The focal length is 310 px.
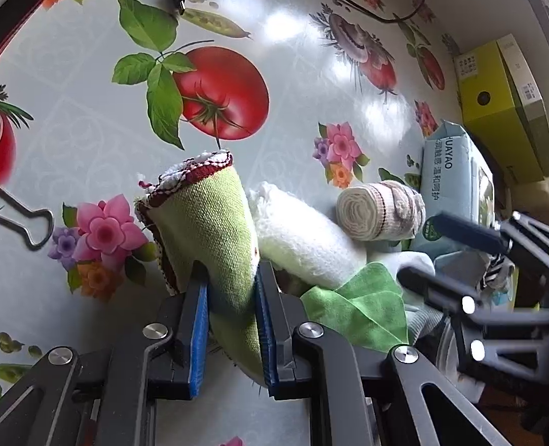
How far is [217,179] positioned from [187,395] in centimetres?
6.7

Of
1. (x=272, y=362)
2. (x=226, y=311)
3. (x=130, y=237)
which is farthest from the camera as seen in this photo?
(x=130, y=237)

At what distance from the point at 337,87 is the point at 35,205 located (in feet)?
0.783

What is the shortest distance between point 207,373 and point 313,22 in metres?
0.290

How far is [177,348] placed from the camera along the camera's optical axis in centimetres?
7.6

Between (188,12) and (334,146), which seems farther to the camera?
(334,146)

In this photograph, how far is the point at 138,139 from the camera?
15.6 centimetres

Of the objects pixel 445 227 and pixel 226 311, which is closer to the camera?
pixel 226 311

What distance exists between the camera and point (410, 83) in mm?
321

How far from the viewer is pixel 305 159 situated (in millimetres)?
220

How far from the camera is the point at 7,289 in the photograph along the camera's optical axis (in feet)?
0.373

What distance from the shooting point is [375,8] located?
309 mm

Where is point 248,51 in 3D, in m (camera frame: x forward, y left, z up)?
(0.199, 0.016, 0.122)

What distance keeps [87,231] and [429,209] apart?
28.0 centimetres

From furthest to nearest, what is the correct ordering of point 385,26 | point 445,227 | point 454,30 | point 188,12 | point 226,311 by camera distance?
point 454,30, point 385,26, point 445,227, point 188,12, point 226,311

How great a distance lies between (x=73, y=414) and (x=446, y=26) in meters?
0.651

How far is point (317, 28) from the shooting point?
9.48 inches

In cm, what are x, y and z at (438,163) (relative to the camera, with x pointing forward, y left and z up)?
(28.2, -16.9, 5.5)

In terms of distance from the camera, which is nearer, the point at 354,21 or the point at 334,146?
the point at 334,146

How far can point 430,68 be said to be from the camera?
366mm

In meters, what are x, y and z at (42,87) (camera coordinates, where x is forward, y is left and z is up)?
(0.124, 0.126, 0.073)

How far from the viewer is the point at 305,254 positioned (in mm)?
181

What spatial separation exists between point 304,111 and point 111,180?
0.146 metres
